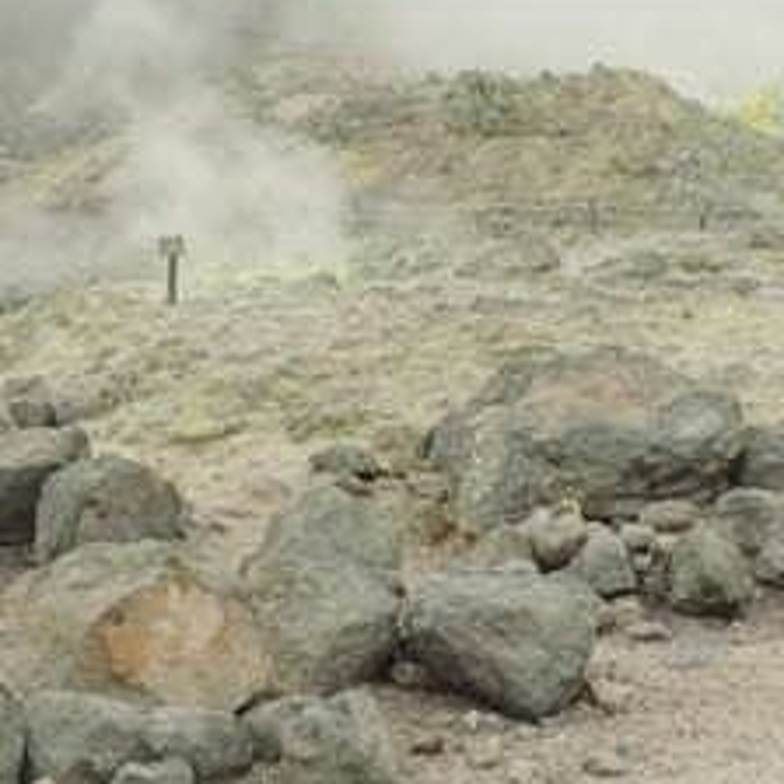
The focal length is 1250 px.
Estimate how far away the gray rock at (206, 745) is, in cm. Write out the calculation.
Edge pixels: (143, 733), (254, 756)
True size ≈ 36.0 cm
Size in pixels = √((254 - 143)² + (756 - 733)²) = 113 px
Distance from the camera = focal length · true size / size in pixels = 1250 · 36.0 / 113 = 398.2 cm
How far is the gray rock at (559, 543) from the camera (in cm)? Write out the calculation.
Edge pixels: (519, 534), (589, 534)
True size ≈ 33.1 cm
Size in pixels = 589 - 519 = 70 px
Distance from the camera = focal length · true size / size in pixels = 1250 · 33.1 / 70 = 591.1 cm
